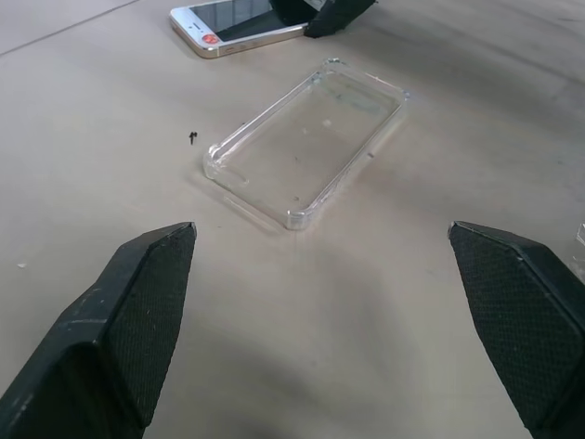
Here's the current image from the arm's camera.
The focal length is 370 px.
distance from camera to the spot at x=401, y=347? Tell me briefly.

The camera sees the spot at x=401, y=347 at a depth of 12.1 cm.

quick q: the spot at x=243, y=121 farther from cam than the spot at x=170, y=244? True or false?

True

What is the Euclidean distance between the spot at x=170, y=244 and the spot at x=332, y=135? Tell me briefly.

Going straight from the spot at x=170, y=244 to the spot at x=332, y=135 covers 13.1 cm.

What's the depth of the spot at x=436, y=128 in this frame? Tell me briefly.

The depth of the spot at x=436, y=128 is 20.3 cm.

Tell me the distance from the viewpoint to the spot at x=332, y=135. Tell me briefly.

The depth of the spot at x=332, y=135 is 19.3 cm.

